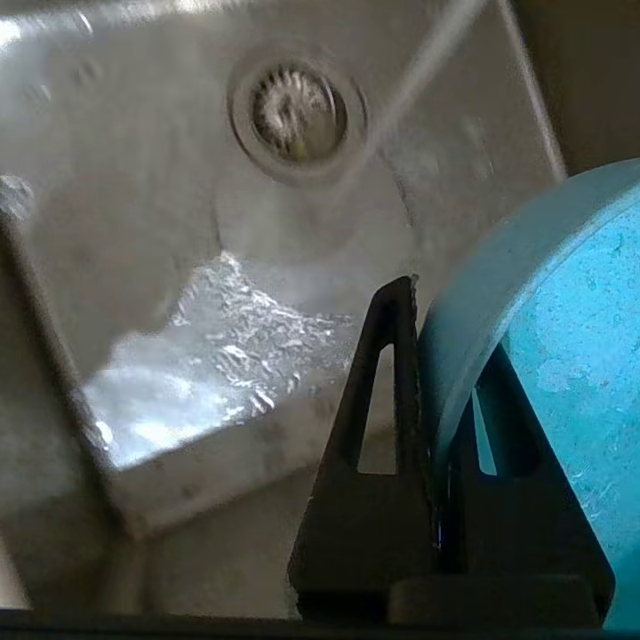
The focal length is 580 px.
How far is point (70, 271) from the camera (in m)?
0.394
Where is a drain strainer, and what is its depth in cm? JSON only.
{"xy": [294, 100], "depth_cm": 46.6}
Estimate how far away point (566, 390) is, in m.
0.156
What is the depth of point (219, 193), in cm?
43.8
